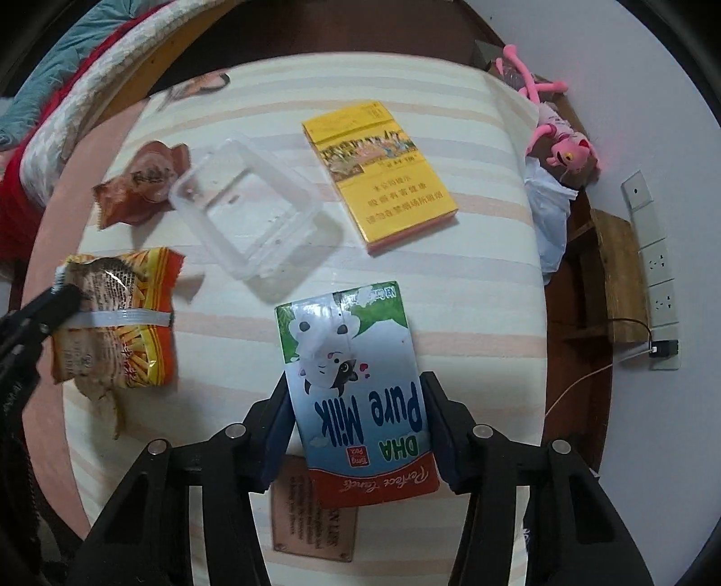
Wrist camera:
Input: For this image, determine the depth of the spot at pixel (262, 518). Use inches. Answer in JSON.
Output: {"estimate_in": 4.6}
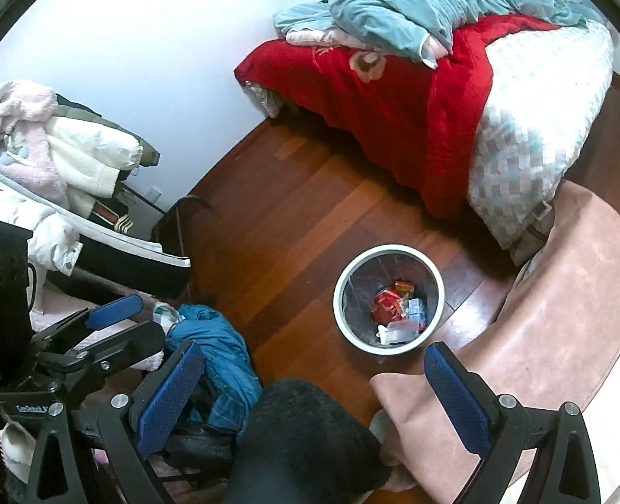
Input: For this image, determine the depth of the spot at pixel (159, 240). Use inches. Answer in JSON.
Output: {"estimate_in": 53.0}
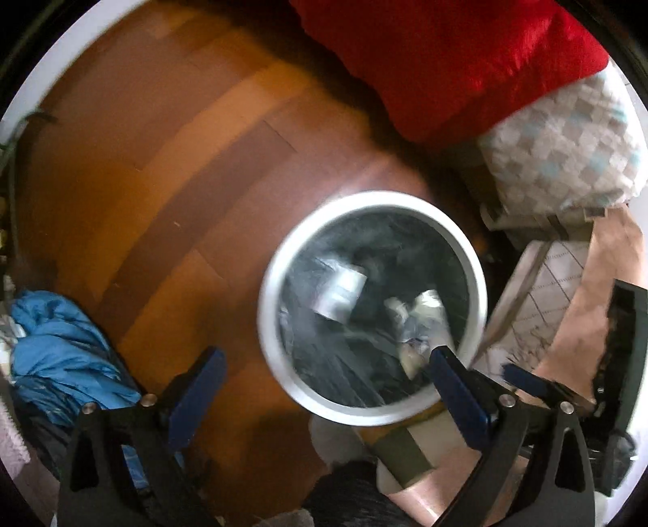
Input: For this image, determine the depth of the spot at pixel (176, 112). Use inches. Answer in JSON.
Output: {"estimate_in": 16.1}
